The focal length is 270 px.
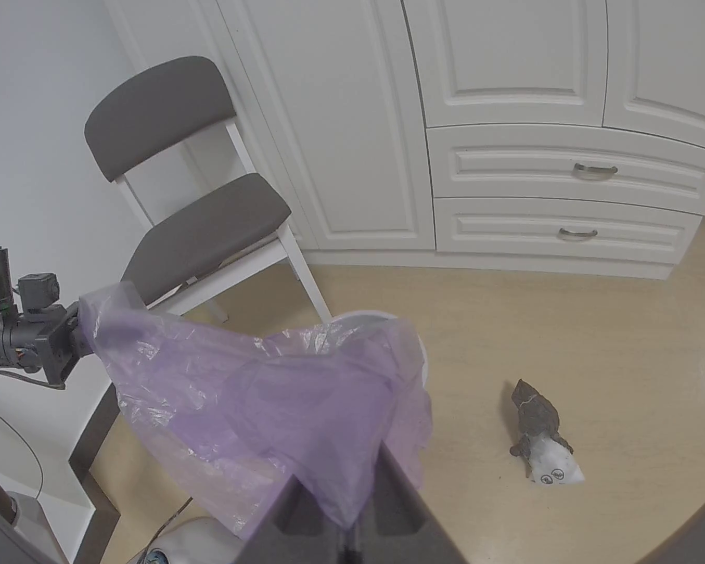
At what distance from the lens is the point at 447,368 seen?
61.6 centimetres

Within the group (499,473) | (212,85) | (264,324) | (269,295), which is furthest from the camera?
(269,295)

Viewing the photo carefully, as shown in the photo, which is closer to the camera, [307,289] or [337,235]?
[307,289]

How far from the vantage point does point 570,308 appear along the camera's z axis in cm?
62.5

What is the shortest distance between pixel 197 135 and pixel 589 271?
4.197 ft

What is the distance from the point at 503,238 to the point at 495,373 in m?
0.367

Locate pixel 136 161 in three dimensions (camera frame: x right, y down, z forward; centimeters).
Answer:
(-54.8, -31.5, 53.5)

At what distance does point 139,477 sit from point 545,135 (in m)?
1.387

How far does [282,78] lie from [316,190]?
319 mm

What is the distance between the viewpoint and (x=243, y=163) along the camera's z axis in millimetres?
677

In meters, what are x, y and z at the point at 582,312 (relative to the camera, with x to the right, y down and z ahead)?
(0.631, 0.079, 0.601)

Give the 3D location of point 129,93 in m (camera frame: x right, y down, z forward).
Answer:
(-0.534, -0.464, 0.447)

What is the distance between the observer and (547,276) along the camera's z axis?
719mm

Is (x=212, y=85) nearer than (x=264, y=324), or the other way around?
(x=212, y=85)

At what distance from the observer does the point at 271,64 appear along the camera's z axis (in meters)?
0.519

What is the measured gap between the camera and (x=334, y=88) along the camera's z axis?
1.763ft

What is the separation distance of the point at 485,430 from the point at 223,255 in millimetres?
612

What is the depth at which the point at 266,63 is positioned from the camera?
51.9 cm

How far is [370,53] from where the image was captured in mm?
462

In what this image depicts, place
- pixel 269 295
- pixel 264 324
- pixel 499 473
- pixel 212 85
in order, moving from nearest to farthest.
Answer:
pixel 499 473 < pixel 212 85 < pixel 264 324 < pixel 269 295

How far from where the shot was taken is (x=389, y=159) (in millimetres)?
637

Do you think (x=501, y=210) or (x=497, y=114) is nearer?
(x=497, y=114)

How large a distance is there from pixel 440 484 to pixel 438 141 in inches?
28.63
